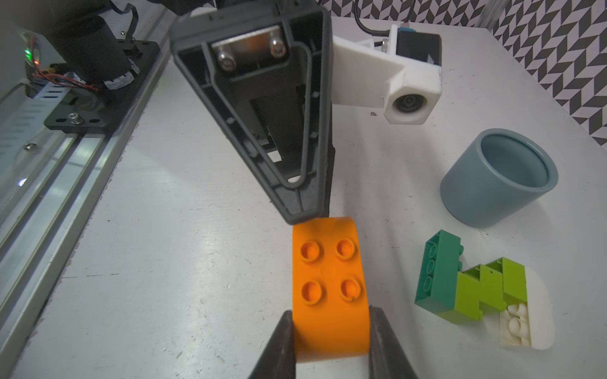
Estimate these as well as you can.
Q1. What distance separates the spot at pixel x=102, y=284 from the camera? (in centimeters)
A1. 18.0

Q2. How far away from the viewer does the spot at pixel x=332, y=319 sit? (in centimeters)
A2. 8.3

Q3. Taking the spot at pixel x=274, y=358 as the closer one, how much farther is the spot at pixel x=497, y=151? (in centimeters)
A3. 15.9

